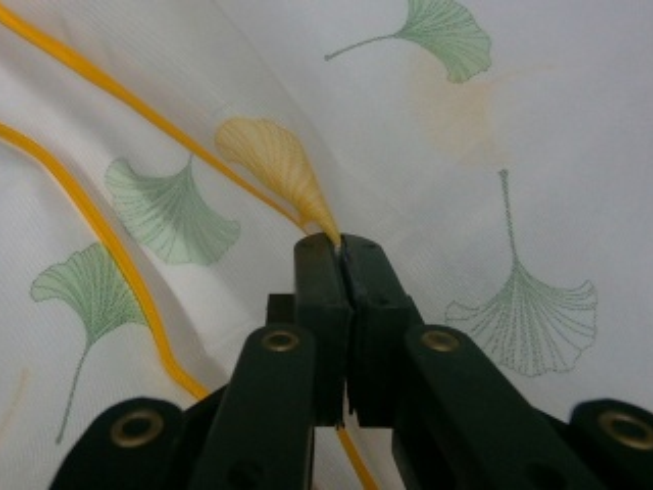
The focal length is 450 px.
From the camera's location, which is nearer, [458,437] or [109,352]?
[458,437]

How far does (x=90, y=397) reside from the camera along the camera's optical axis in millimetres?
133

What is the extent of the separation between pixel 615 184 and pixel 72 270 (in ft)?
0.63

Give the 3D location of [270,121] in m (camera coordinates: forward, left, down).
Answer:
(0.162, 0.021, -0.045)

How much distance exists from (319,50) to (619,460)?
0.16m

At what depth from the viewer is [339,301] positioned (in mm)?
82

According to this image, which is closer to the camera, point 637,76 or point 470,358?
point 470,358

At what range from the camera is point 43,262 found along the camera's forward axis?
0.14 m

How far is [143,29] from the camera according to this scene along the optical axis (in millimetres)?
162

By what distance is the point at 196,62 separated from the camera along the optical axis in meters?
0.16

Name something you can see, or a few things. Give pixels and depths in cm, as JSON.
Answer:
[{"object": "bag", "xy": [525, 123], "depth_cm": 17.1}, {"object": "orange edging", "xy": [68, 174], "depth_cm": 15.2}]

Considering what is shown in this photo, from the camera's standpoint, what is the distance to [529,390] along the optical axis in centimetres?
14.4

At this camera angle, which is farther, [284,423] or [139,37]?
[139,37]

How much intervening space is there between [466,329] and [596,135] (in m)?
0.09

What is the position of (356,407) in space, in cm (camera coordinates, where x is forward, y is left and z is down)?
(8.3, -0.5, 3.0)

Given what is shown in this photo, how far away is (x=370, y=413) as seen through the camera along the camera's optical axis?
81mm

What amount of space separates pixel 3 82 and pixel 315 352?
174 millimetres

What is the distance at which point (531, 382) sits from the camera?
14.5cm
